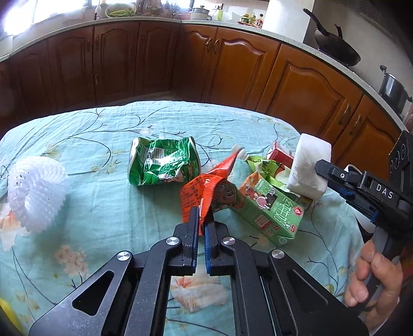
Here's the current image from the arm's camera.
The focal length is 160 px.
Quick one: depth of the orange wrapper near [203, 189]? ~118 millimetres
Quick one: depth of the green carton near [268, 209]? ~149 millimetres
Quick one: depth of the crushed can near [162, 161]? ~168 millimetres
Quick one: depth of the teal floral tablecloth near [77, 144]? ~190 millimetres
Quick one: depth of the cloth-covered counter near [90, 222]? ~128 millimetres
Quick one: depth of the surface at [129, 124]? ~242 millimetres
